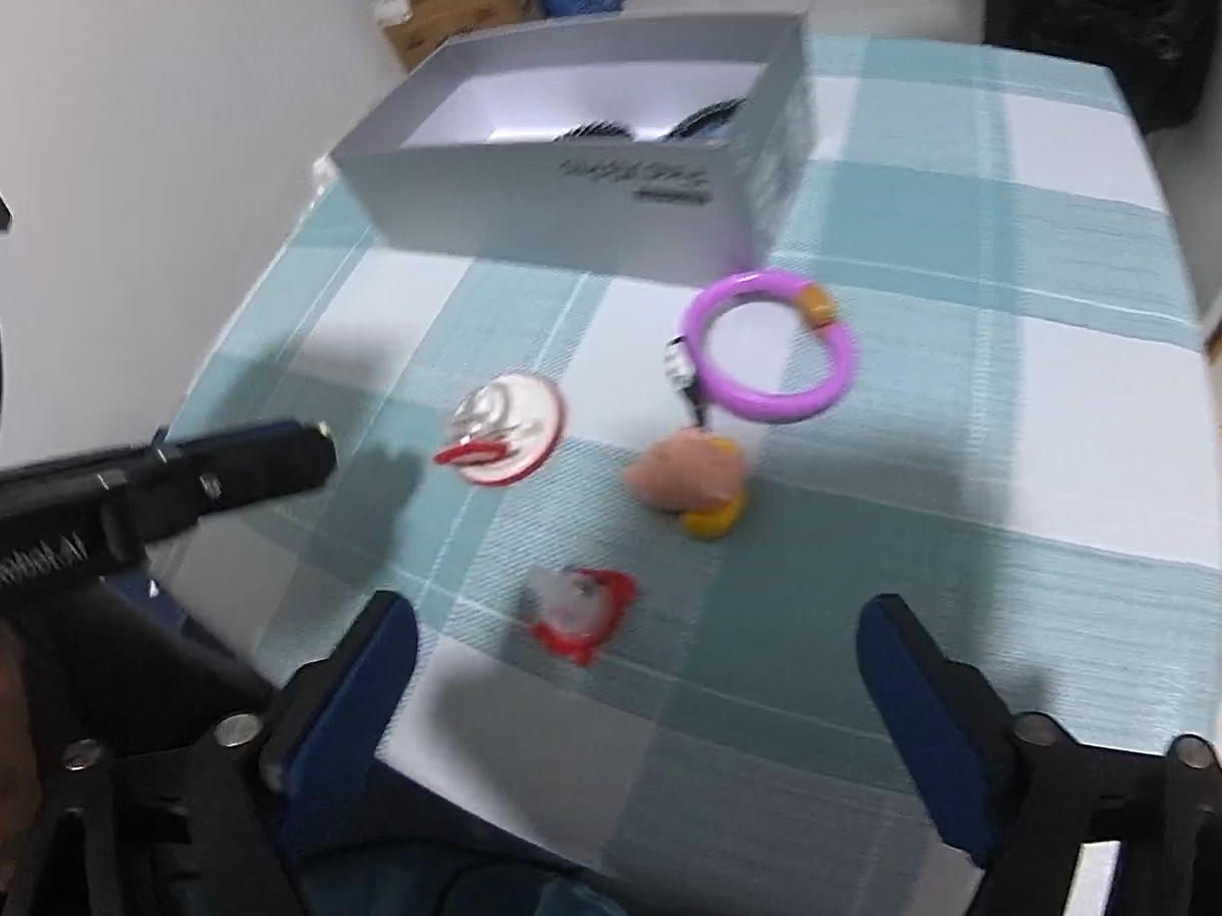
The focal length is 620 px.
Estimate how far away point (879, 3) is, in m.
1.061
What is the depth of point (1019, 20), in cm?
34.4
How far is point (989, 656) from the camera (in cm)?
12.7
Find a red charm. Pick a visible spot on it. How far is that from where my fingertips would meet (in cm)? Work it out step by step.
Where the fingertips would meet: at (646, 600), depth ≈ 12.9 cm
Red charm: at (581, 609), depth ≈ 15.2 cm
Forward = object depth - fingertip depth = 15.2 - 12.9 = 2.3 cm
Right of the fingertips ≈ -1.6 cm
Down from the fingertips ≈ 0.9 cm
Straight-line distance = sqrt(forward^2 + right^2 + down^2) = sqrt(2.3^2 + (-1.6)^2 + 0.9^2) = 2.9 cm
